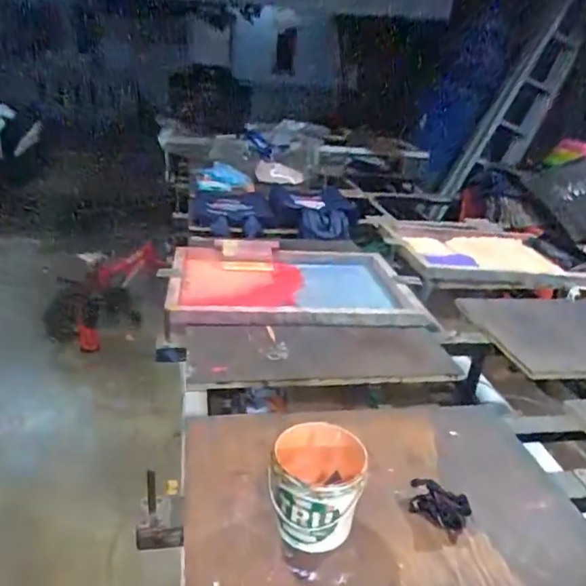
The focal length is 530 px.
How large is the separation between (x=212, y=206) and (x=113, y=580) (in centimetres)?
151.6

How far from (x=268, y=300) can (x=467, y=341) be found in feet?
1.853

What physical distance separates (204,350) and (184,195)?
1.780 metres

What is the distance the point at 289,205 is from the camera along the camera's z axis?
2.277 m

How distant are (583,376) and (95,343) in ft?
7.302

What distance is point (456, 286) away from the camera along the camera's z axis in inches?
71.05

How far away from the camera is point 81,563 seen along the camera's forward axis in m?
2.004

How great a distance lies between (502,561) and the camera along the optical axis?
2.381ft

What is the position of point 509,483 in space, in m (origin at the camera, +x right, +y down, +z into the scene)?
(0.410, 0.362, 1.002)

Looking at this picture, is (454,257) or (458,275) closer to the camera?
(458,275)

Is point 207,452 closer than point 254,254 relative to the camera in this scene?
Yes

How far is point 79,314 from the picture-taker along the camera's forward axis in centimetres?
275.8

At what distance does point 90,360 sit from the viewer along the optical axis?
266.4 cm

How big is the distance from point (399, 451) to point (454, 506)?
14.1cm

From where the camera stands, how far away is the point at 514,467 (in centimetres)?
101.5

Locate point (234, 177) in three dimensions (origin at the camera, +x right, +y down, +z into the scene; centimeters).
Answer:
(-30.1, -59.4, 271.4)

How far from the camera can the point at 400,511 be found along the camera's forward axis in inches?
31.57

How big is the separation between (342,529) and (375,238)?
2.011 m

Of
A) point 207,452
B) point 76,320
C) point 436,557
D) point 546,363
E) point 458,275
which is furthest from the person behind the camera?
point 76,320

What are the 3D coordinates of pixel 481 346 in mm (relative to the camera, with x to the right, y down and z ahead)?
(504, 144, 1415)

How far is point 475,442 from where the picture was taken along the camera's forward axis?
1.034 metres

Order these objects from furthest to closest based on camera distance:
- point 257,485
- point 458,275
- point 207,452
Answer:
point 458,275
point 207,452
point 257,485
